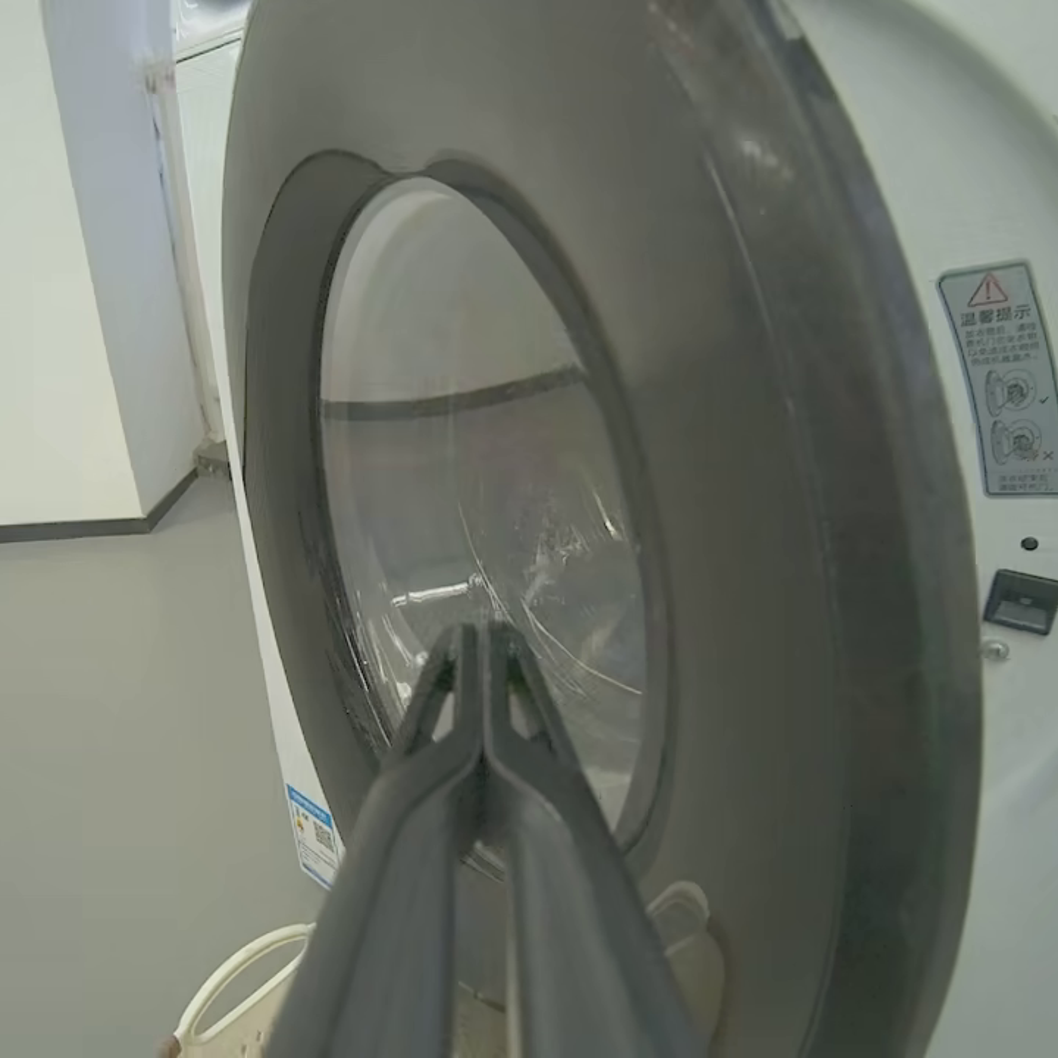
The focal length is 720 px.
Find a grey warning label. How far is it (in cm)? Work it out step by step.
Location: (1005, 379)
Edges: (982, 268), (1035, 495)
Apparent size = √((1035 − 982)² + (495 − 268)²) = 233 px
Physical size ≈ 7.8 cm
Distance from the camera = focal length × physical size ÷ apparent size = 720 × 7.8 ÷ 233 = 24.1 cm
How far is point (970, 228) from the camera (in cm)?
22.8
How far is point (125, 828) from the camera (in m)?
0.771
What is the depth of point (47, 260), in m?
1.462
